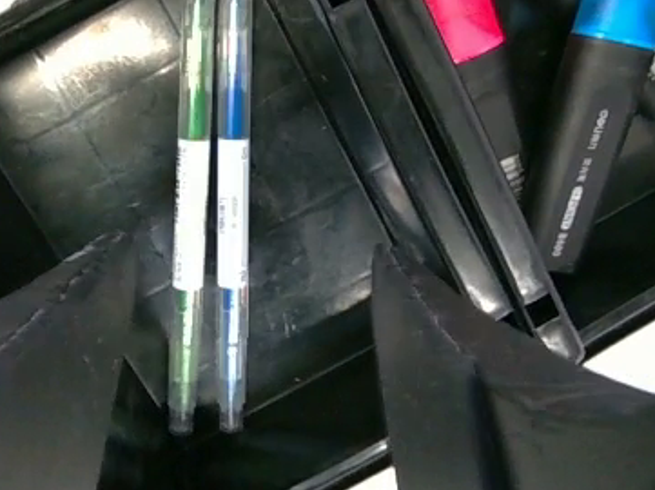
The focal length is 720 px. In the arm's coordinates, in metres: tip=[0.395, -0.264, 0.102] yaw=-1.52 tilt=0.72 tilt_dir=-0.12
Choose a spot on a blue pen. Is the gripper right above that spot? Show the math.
Blue pen: at (231, 189)
Where the gripper would land: (224, 189)
Error right in the image: about 0.002 m
Error up in the image: about 0.000 m
Image right, in the arm's axes = (cos(yaw), sin(yaw)) = (cos(-1.52), sin(-1.52)) = (0.051, -0.999)
Image up, in the arm's axes = (-sin(yaw), cos(yaw)) = (0.999, 0.051)
Move = error right * image right + error up * image up = 0.002 * (0.051, -0.999) + 0.000 * (0.999, 0.051) = (0.000, -0.002) m
New position = tip + move = (0.395, -0.264) + (0.000, -0.002) = (0.395, -0.266) m
Distance to move = sqrt(0.000^2 + (-0.002)^2) = 0.002 m
Lined up (within 0.02 m)? 0.002 < 0.02, so yes
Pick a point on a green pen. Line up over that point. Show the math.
Green pen: at (189, 207)
Where the gripper would land: (224, 189)
Error right in the image: about -0.010 m
Error up in the image: about -0.006 m
Image right, in the arm's axes = (cos(yaw), sin(yaw)) = (cos(-1.52), sin(-1.52)) = (0.051, -0.999)
Image up, in the arm's axes = (-sin(yaw), cos(yaw)) = (0.999, 0.051)
Move = error right * image right + error up * image up = -0.010 * (0.051, -0.999) + (-0.006) * (0.999, 0.051) = (-0.007, 0.010) m
New position = tip + move = (0.395, -0.264) + (-0.007, 0.010) = (0.388, -0.254) m
Distance to move = sqrt((-0.007)^2 + 0.010^2) = 0.012 m
Lined up before moving (within 0.02 m)? 0.012 < 0.02, so yes
